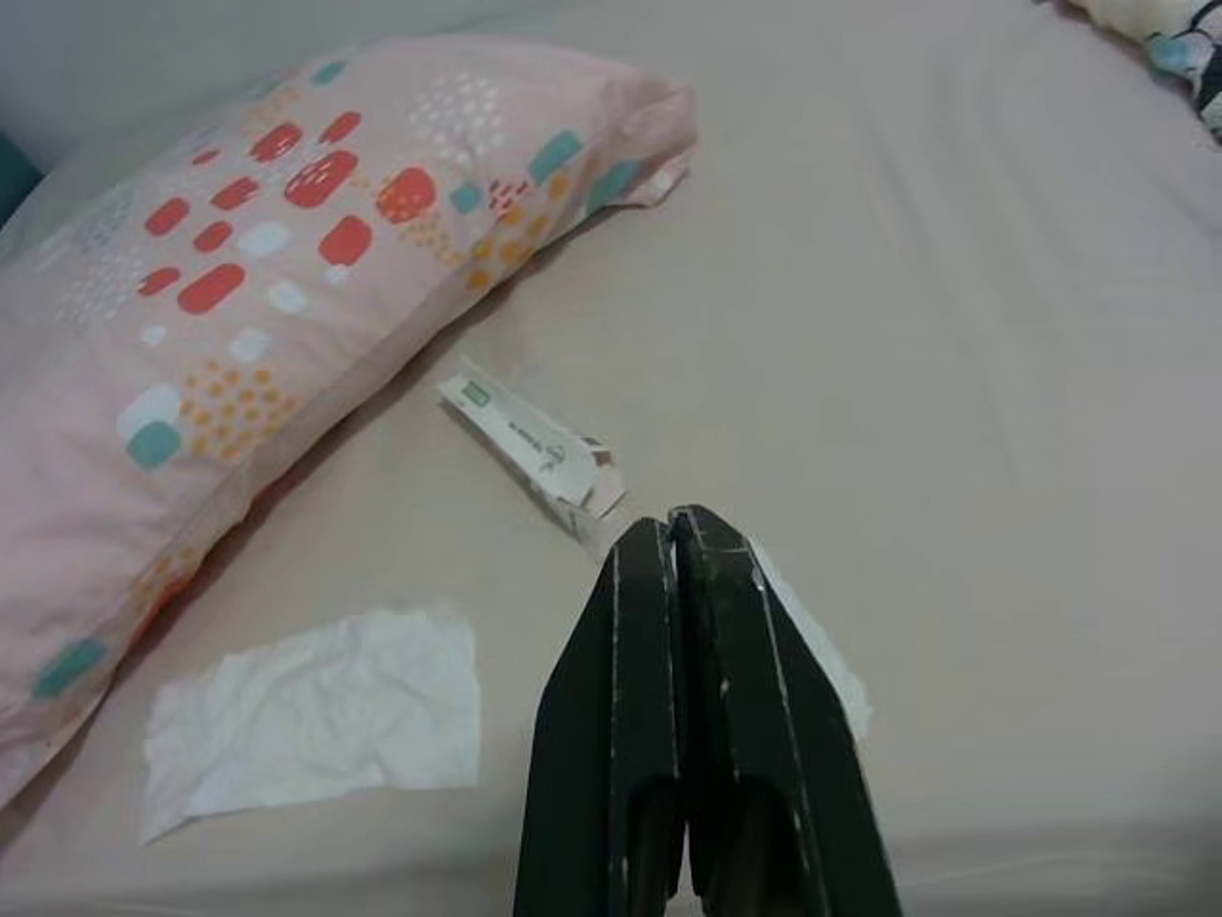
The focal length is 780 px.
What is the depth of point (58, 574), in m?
0.395
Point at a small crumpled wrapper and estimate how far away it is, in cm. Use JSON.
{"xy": [533, 436], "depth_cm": 43.0}
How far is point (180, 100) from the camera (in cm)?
91.5
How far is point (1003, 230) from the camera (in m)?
0.498
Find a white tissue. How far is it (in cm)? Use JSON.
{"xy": [314, 719], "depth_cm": 40.2}
